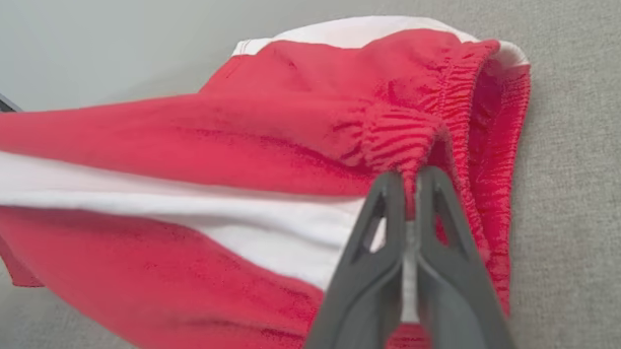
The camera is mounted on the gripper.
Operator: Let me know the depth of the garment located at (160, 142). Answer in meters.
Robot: 0.180
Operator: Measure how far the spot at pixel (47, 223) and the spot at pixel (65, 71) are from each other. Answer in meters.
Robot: 0.994
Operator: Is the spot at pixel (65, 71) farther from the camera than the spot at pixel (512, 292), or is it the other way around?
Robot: spot at pixel (65, 71)
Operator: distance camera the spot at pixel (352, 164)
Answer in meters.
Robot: 0.139
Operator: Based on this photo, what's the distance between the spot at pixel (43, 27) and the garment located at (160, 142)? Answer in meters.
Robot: 0.975
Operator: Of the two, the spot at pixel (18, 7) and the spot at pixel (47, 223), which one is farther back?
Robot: spot at pixel (18, 7)
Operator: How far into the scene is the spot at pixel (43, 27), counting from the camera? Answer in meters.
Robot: 1.008
